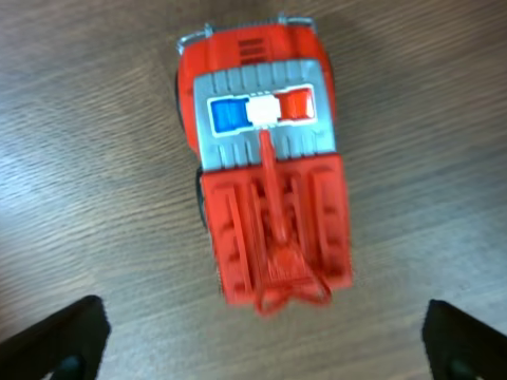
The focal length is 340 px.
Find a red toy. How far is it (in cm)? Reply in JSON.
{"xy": [254, 79], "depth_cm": 9.9}
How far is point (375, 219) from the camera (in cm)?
18.4
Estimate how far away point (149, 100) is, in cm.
16.3
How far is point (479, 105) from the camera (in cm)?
17.2
